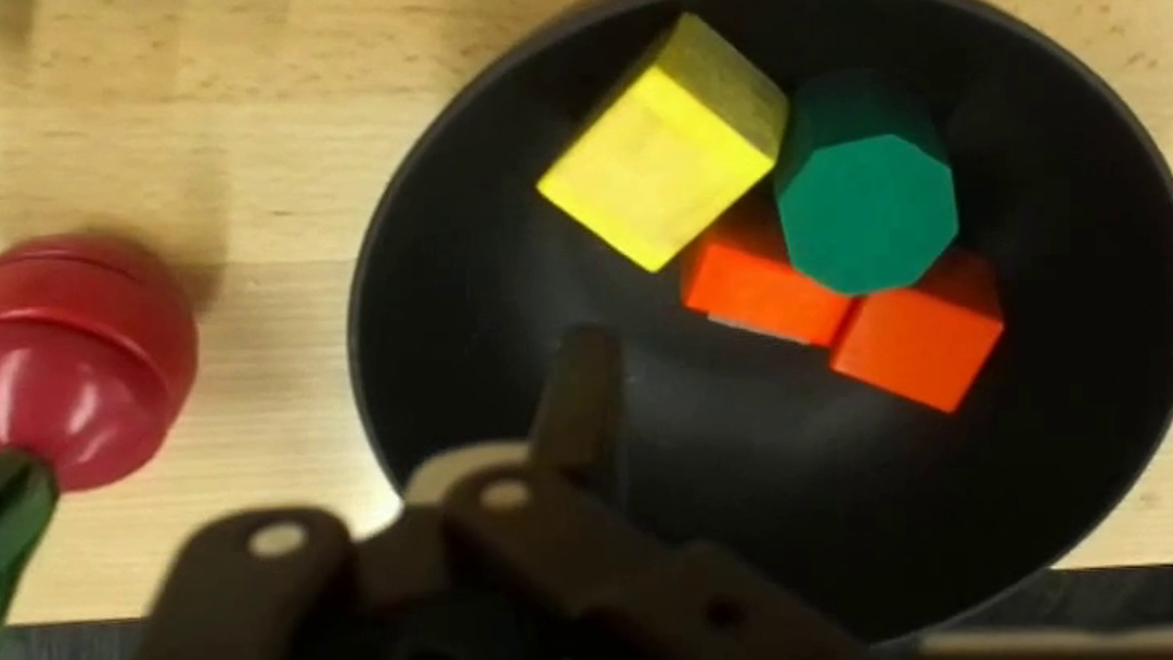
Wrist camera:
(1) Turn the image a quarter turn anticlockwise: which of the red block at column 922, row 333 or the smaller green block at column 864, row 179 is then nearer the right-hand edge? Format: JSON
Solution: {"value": "the red block"}
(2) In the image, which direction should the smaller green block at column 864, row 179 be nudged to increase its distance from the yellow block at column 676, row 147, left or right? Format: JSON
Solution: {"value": "right"}
